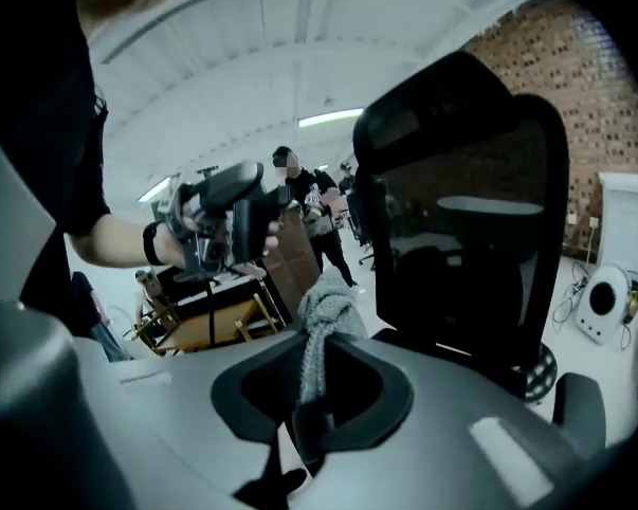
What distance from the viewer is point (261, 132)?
2437 millimetres

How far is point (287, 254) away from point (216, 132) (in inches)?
106.10

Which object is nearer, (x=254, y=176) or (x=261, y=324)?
(x=254, y=176)

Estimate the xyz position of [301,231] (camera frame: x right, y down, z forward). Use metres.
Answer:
(-0.098, -0.129, 0.858)

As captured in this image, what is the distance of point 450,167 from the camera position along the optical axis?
24.5 centimetres

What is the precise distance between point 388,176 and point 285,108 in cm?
283.6

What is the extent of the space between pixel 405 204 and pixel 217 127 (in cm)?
296.9

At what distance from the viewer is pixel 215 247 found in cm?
17.4

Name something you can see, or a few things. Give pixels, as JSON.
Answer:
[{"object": "cloth", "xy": [320, 319]}]

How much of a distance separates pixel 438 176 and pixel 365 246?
2.792m

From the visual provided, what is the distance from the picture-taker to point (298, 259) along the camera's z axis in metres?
0.858

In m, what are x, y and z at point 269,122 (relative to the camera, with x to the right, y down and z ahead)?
(-0.869, -2.313, 2.239)

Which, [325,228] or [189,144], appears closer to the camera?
[325,228]

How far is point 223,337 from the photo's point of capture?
0.536 m

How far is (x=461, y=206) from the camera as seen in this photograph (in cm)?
25.0

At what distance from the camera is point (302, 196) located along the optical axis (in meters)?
1.247

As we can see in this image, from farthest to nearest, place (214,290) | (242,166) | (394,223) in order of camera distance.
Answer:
(214,290) → (394,223) → (242,166)

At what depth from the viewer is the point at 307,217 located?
116.5 cm
